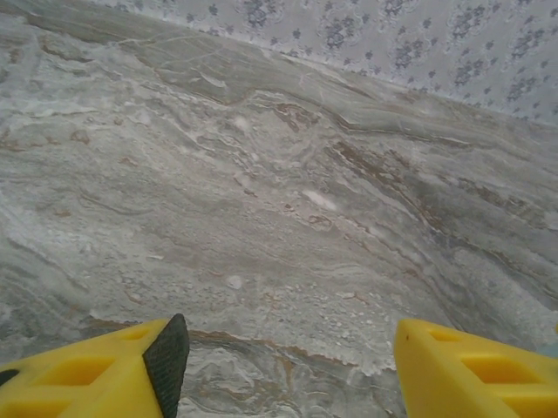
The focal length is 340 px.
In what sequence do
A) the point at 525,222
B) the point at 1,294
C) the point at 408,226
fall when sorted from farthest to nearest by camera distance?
the point at 525,222 → the point at 408,226 → the point at 1,294

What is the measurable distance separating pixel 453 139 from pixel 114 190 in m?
0.418

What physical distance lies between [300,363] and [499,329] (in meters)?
0.179

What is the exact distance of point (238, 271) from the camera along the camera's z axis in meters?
0.236

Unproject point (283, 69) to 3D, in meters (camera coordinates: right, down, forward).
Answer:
(0.001, -0.178, 0.432)

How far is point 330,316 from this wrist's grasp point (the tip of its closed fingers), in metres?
0.152

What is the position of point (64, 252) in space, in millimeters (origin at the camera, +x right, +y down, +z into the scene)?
(-133, 26, 206)

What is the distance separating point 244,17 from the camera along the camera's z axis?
452mm

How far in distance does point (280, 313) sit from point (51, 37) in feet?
1.122

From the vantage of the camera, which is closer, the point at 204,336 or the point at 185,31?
the point at 204,336

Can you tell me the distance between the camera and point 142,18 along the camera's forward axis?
403 mm

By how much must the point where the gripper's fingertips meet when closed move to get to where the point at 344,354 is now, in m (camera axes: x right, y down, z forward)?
(0.039, 0.060, 0.129)

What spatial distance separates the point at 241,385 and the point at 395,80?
0.512m

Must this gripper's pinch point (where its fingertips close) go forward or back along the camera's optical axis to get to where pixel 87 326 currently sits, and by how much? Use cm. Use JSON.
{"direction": "forward", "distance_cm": 9.2}

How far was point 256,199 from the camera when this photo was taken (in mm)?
282

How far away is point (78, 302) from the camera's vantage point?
0.628ft

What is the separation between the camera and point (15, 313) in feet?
0.586

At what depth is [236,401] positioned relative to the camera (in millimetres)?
186

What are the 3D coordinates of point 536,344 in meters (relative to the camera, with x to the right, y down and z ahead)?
(0.209, 0.111, 0.279)

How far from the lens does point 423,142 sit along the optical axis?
42.9cm

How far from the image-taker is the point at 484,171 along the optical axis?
0.431 metres

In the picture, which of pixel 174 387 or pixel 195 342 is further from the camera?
pixel 195 342

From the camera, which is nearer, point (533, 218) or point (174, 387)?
point (174, 387)

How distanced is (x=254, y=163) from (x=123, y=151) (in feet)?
0.353

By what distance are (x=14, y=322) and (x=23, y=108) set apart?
17.6 cm

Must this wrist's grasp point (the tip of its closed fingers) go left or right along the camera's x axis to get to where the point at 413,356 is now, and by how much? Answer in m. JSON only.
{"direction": "right", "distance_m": 0.029}

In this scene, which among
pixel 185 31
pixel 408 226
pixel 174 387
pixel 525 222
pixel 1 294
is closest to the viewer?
pixel 174 387
